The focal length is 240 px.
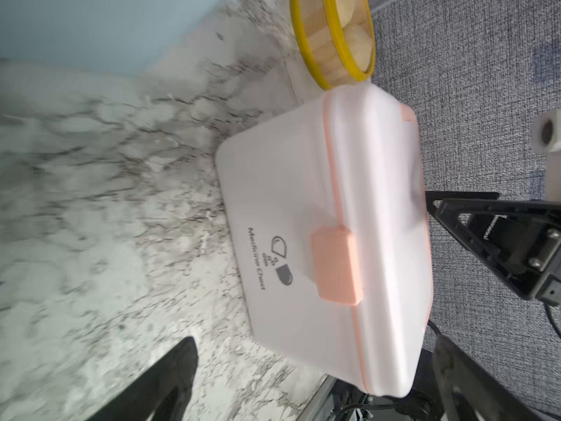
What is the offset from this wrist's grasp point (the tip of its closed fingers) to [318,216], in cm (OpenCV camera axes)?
(1.4, -4.8, 6.4)

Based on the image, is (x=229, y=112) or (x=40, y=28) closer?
(x=40, y=28)

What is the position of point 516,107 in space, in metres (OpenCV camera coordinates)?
(0.504, -0.207, 0.443)

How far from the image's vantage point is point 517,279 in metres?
0.15

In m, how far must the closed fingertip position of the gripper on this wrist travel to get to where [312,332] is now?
0.10

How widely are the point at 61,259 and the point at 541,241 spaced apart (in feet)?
0.97

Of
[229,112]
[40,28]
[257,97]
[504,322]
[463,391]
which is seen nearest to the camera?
[463,391]

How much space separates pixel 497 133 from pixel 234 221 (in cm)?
60.4

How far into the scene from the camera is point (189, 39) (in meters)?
0.22

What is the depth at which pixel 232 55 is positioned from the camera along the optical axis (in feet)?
0.82

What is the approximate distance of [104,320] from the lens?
164mm

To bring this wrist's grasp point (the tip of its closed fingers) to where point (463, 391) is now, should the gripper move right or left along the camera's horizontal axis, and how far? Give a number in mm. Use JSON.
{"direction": "right", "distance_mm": 46}

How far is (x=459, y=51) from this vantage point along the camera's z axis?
501mm

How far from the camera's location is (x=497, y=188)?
1.563 ft

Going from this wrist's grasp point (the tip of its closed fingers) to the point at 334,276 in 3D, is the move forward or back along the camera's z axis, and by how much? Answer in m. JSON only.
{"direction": "forward", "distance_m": 0.058}

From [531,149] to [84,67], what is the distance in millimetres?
702

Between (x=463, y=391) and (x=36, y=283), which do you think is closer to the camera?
(x=463, y=391)

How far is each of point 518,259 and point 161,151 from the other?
0.27 metres

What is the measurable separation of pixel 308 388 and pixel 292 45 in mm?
442

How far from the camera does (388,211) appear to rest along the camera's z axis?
13.6cm

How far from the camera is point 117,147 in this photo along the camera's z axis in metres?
0.18

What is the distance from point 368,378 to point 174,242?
0.17 metres

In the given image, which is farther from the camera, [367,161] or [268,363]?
[268,363]

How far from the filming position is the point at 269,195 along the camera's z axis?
7.23 inches

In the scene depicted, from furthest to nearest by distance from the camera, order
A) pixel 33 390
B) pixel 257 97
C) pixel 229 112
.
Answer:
pixel 257 97, pixel 229 112, pixel 33 390

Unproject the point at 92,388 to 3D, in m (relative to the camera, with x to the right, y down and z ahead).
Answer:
(-0.114, 0.102, 0.158)

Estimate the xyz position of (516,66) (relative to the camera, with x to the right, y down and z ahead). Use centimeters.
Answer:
(49.6, -28.4, 43.7)
